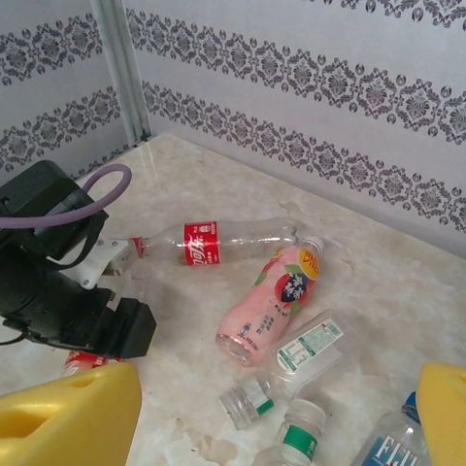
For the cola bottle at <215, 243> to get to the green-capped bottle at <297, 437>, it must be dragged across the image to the right.
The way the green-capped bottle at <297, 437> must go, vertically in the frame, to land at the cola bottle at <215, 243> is up.
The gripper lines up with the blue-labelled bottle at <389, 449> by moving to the right.
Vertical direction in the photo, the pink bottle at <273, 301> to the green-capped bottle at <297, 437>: down.
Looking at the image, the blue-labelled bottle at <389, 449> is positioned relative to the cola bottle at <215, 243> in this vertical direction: down.
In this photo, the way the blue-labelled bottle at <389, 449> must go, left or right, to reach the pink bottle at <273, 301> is left.
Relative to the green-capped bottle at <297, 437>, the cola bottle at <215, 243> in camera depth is farther.
